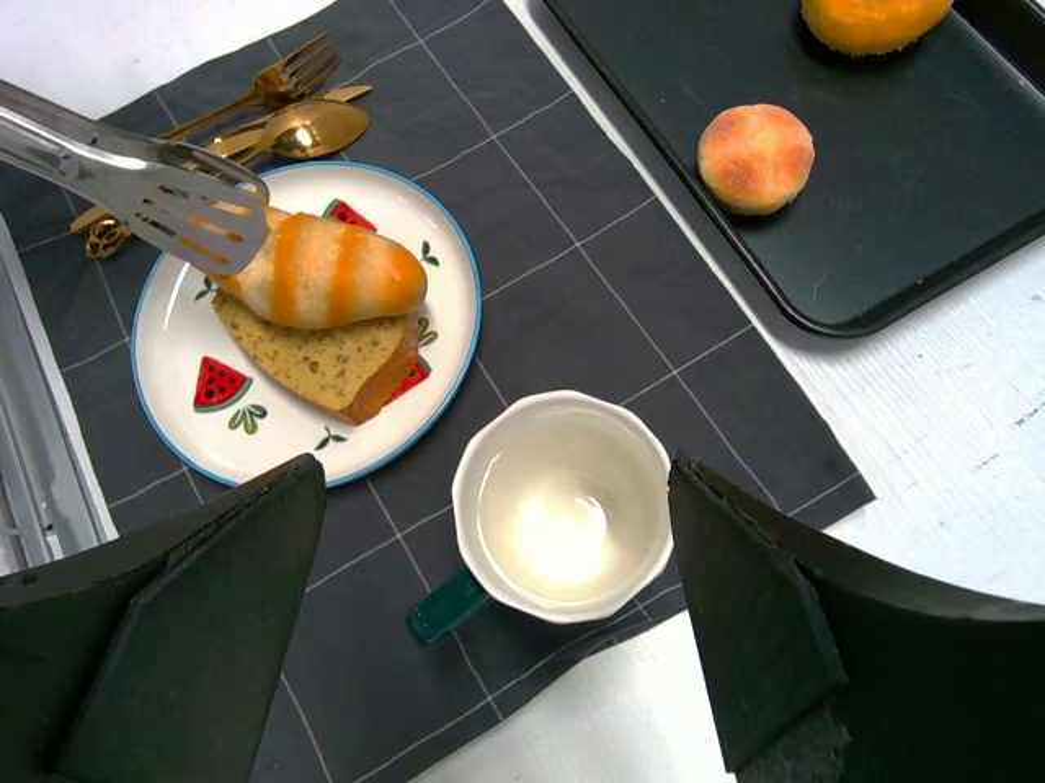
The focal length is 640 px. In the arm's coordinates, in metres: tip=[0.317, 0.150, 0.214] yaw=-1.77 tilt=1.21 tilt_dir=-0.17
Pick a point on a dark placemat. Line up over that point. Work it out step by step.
Dark placemat: at (608, 309)
Spot straight below the gripper: (536, 549)
Gap right in the image ≈ 0.041 m
Gap up in the image ≈ 0.137 m
Image right, in the arm's axes = (cos(yaw), sin(yaw)) = (cos(-1.77), sin(-1.77)) = (-0.198, -0.980)
Image up, in the arm's axes = (-sin(yaw), cos(yaw)) = (0.980, -0.198)
Move = gap right × image right + gap up × image up = 0.041 × (-0.198, -0.980) + 0.137 × (0.980, -0.198) = (0.126, -0.067) m
Target = tip + move = (0.317, 0.150) + (0.126, -0.067) = (0.443, 0.083) m
Distance to move = √(0.126² + (-0.067)²) = 0.143 m
Lined up already (within 0.02 m)? 0.143 ≥ 0.02, so no
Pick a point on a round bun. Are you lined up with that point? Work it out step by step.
Round bun: at (756, 147)
Spot straight below the gripper: (536, 549)
Gap right in the image ≈ 0.124 m
Gap up in the image ≈ 0.215 m
Image right, in the arm's axes = (cos(yaw), sin(yaw)) = (cos(-1.77), sin(-1.77)) = (-0.198, -0.980)
Image up, in the arm's axes = (-sin(yaw), cos(yaw)) = (0.980, -0.198)
Move = gap right × image right + gap up × image up = 0.124 × (-0.198, -0.980) + 0.215 × (0.980, -0.198) = (0.186, -0.164) m
Target = tip + move = (0.317, 0.150) + (0.186, -0.164) = (0.503, -0.014) m
Distance to move = √(0.186² + (-0.164)²) = 0.248 m
Lined up (within 0.02 m)? 0.248 ≥ 0.02, so no
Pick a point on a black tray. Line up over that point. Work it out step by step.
Black tray: at (923, 191)
Spot straight below the gripper: (536, 549)
Gap right in the image ≈ 0.229 m
Gap up in the image ≈ 0.206 m
Image right, in the arm's axes = (cos(yaw), sin(yaw)) = (cos(-1.77), sin(-1.77)) = (-0.198, -0.980)
Image up, in the arm's axes = (-sin(yaw), cos(yaw)) = (0.980, -0.198)
Move = gap right × image right + gap up × image up = 0.229 × (-0.198, -0.980) + 0.206 × (0.980, -0.198) = (0.157, -0.265) m
Target = tip + move = (0.317, 0.150) + (0.157, -0.265) = (0.474, -0.115) m
Distance to move = √(0.157² + (-0.265)²) = 0.308 m
Lined up already (within 0.02 m)? 0.308 ≥ 0.02, so no
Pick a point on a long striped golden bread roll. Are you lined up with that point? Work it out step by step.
Long striped golden bread roll: at (320, 273)
Spot straight below the gripper: (536, 549)
Gap right in the image ≈ -0.107 m
Gap up in the image ≈ 0.132 m
Image right, in the arm's axes = (cos(yaw), sin(yaw)) = (cos(-1.77), sin(-1.77)) = (-0.198, -0.980)
Image up, in the arm's axes = (-sin(yaw), cos(yaw)) = (0.980, -0.198)
Move = gap right × image right + gap up × image up = -0.107 × (-0.198, -0.980) + 0.132 × (0.980, -0.198) = (0.151, 0.079) m
Target = tip + move = (0.317, 0.150) + (0.151, 0.079) = (0.468, 0.229) m
Distance to move = √(0.151² + 0.079²) = 0.170 m
Lined up (within 0.02 m)? 0.170 ≥ 0.02, so no
